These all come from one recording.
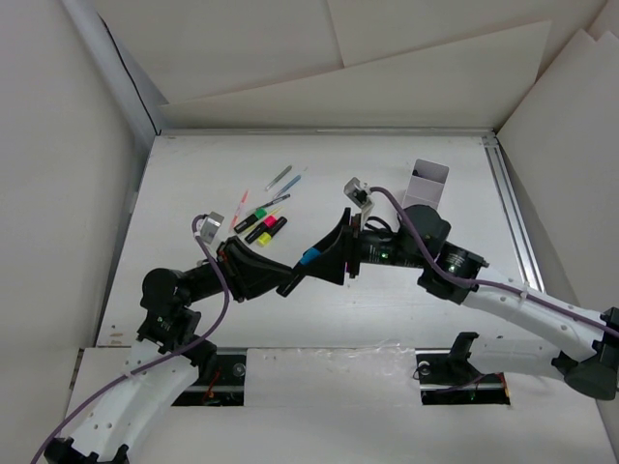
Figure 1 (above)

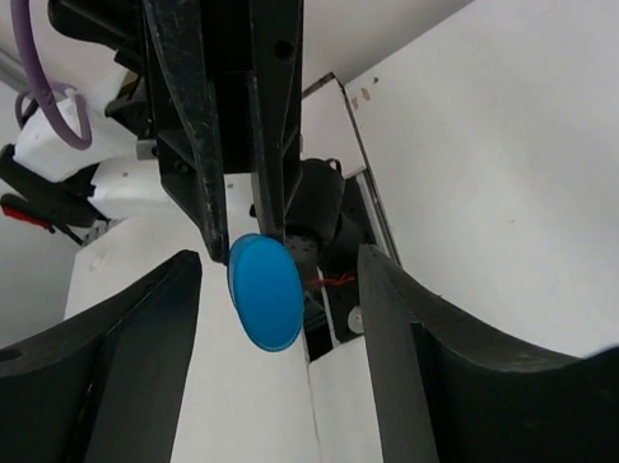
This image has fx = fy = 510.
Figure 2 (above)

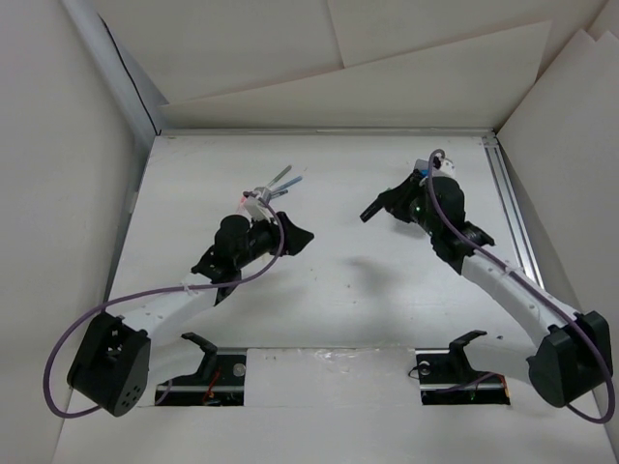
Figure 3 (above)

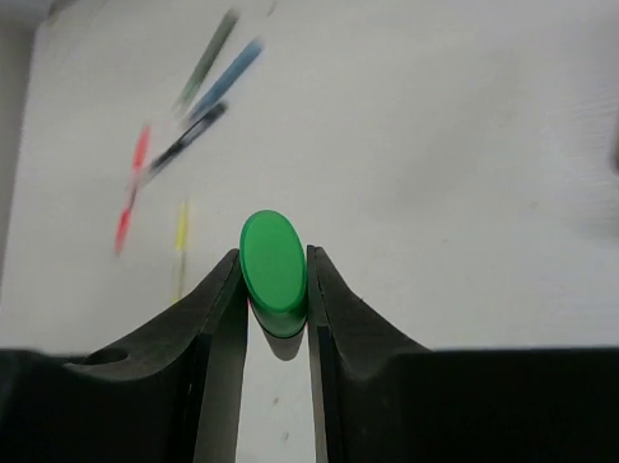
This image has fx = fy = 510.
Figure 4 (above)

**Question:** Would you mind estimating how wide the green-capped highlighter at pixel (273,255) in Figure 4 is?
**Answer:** 1.5 centimeters.

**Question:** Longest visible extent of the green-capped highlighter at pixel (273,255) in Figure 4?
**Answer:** 3.4 centimeters.

